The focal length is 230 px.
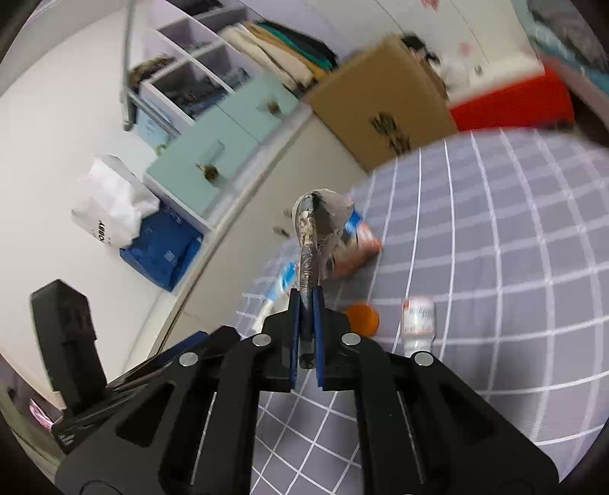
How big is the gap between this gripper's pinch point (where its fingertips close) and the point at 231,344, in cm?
5.8

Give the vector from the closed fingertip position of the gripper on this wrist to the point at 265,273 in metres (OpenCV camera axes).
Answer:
(-0.070, 0.029, 0.258)

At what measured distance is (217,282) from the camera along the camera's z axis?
57.7 cm

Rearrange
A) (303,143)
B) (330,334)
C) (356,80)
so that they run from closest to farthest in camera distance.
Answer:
1. (330,334)
2. (356,80)
3. (303,143)

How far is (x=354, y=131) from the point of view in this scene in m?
0.900

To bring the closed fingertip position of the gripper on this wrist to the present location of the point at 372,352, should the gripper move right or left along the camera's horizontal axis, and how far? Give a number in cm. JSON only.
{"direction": "right", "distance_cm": 2.1}

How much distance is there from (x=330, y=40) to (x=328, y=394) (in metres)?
1.599

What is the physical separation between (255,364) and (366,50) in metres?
0.966

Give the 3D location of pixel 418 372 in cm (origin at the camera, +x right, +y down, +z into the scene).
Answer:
(3.5, 4.4, 5.9)

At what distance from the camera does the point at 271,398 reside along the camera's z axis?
0.196 meters

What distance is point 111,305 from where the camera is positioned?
0.725 meters

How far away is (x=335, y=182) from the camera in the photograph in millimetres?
923

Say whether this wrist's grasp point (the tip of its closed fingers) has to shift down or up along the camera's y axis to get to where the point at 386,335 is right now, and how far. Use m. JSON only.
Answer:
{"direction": "down", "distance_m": 0.041}

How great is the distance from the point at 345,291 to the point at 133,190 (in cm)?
67.8

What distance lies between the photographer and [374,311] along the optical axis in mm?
182

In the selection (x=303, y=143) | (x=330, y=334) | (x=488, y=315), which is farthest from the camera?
(x=303, y=143)

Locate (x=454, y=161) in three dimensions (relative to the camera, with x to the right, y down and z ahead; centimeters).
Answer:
(16.5, -8.2, 21.5)

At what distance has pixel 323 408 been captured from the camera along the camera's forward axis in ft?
0.503

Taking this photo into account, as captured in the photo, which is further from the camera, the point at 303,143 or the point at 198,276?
the point at 303,143

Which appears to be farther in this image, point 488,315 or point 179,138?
point 179,138

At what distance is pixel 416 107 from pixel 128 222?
1026mm

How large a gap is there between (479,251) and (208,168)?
2.395 feet

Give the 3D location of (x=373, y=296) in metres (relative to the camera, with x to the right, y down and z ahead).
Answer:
(0.060, 0.055, 0.199)

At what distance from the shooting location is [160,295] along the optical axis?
0.856m

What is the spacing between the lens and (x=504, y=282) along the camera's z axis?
0.113 meters

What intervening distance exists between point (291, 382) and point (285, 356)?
10 millimetres

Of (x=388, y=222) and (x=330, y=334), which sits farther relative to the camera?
(x=388, y=222)
